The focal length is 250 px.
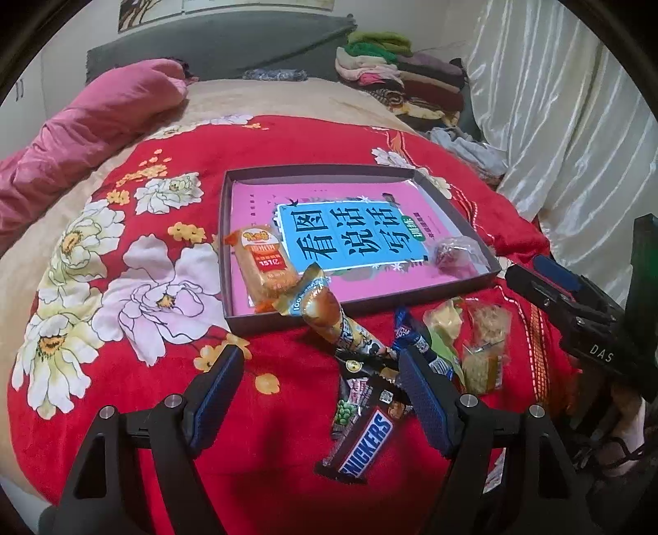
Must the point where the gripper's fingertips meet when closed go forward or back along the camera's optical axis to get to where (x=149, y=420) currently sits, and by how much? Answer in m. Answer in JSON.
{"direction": "back", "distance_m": 0.072}

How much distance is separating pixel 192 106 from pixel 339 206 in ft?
2.72

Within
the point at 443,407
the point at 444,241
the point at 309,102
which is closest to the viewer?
the point at 443,407

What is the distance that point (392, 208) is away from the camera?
337 mm

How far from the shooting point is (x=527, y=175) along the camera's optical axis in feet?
3.34

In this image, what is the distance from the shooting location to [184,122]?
1.814ft

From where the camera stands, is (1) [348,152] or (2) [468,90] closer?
(1) [348,152]

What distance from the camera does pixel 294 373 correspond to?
180mm

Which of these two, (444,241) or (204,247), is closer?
(204,247)

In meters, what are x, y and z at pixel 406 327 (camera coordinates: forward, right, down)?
(0.183, 0.062, 0.034)

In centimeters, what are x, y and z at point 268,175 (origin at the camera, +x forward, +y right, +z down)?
(32.2, -7.7, -14.7)

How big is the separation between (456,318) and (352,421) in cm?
13.1

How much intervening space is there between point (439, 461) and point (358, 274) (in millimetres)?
191

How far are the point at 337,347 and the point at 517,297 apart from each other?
261mm

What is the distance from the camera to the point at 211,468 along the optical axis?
12.6 centimetres

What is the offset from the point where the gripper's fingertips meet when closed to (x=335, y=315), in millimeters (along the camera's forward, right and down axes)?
(32, 8, -13)

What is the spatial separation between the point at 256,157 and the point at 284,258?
271mm

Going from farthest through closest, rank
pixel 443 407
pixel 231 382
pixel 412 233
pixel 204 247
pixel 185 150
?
pixel 185 150 → pixel 412 233 → pixel 204 247 → pixel 231 382 → pixel 443 407

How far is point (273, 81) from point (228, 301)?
1.61 metres

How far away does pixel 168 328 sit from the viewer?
0.558 ft

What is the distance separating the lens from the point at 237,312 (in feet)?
0.67

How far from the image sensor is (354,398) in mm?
165

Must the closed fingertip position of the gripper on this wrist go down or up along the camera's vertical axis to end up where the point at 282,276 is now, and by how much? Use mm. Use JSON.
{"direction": "up", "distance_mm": 39}

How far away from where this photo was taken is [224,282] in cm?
19.8

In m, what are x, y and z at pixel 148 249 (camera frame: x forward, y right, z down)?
(0.221, -0.186, -0.035)

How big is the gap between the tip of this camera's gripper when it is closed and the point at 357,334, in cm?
4.6

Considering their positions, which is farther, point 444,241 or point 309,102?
point 309,102
